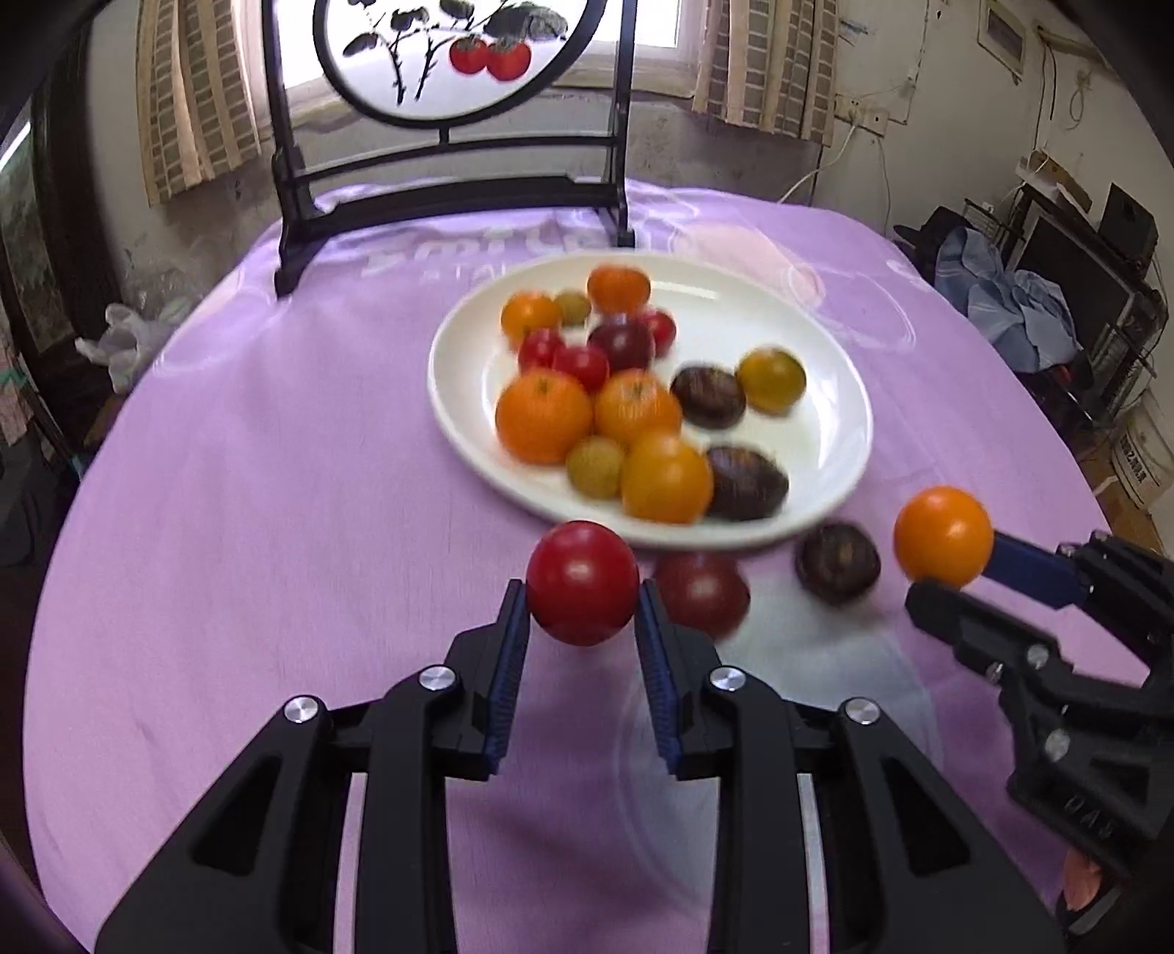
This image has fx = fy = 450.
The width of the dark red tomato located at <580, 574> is 0.028 m.
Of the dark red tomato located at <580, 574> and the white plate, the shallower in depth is the dark red tomato.
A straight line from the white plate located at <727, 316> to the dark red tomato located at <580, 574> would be 0.270 m long.
